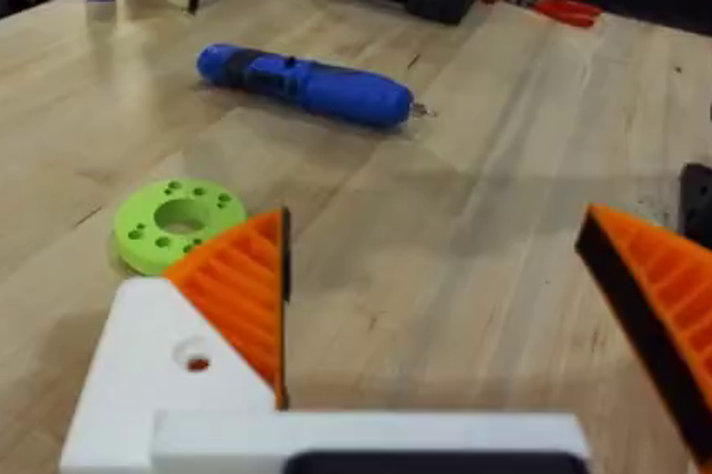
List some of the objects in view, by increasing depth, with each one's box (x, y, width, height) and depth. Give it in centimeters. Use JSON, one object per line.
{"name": "green plastic ring", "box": [115, 180, 131, 96], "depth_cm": 42.0}
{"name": "blue electric screwdriver", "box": [198, 43, 230, 85], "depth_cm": 53.7}

